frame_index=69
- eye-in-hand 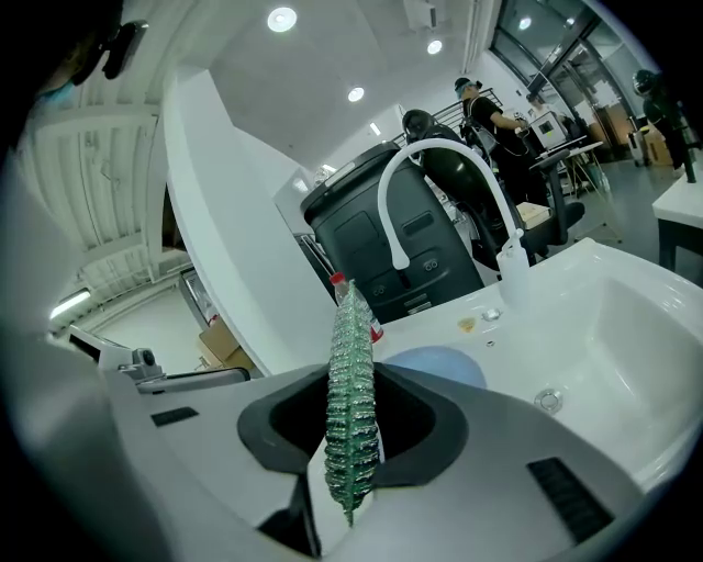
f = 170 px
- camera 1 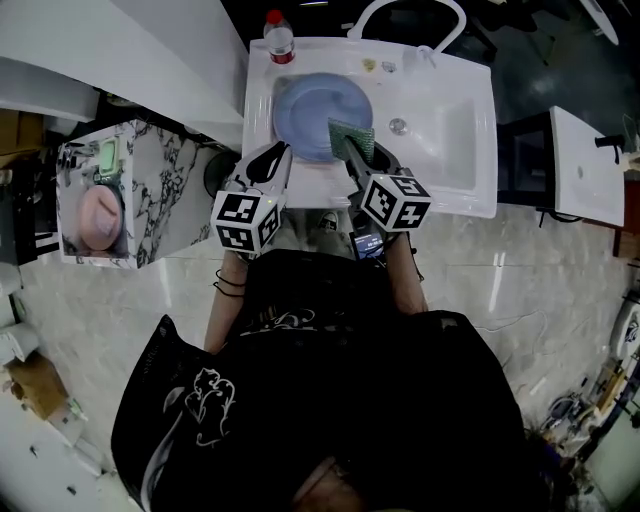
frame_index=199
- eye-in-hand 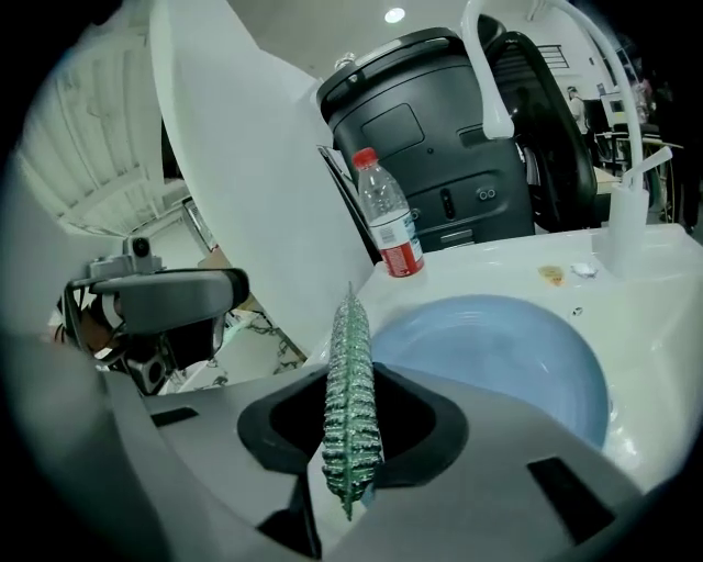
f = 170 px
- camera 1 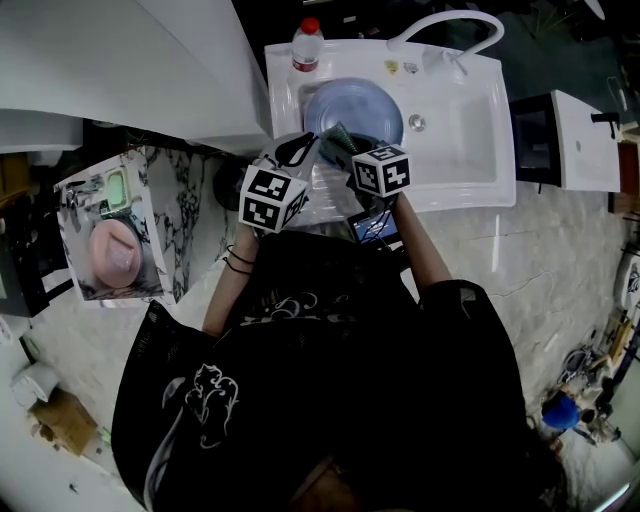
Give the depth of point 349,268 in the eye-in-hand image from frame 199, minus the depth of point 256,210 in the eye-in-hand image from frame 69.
-6.0 centimetres

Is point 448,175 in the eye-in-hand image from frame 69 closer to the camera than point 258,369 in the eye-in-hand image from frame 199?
no

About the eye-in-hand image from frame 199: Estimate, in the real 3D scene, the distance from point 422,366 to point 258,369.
49.9 centimetres

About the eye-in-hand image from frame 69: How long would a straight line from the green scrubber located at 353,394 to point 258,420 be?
3.8 centimetres

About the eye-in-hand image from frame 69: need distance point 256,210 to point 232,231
12.5 centimetres

